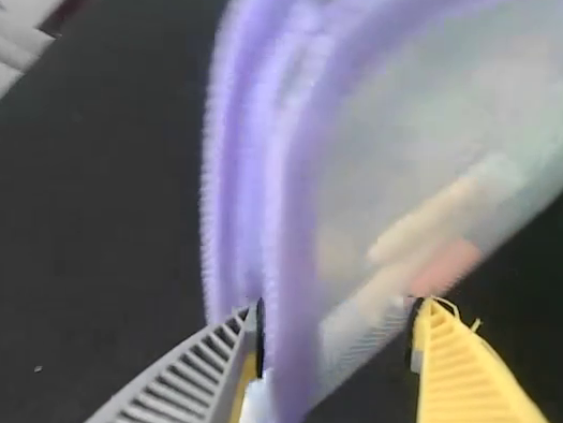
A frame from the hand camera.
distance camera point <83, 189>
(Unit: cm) 34.0 cm.
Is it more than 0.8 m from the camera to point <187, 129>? No.
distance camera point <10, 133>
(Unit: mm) 386 mm.
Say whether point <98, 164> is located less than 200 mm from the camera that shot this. No.
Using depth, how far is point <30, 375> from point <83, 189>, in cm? 12.2 cm.
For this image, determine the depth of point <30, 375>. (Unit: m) 0.298 m.
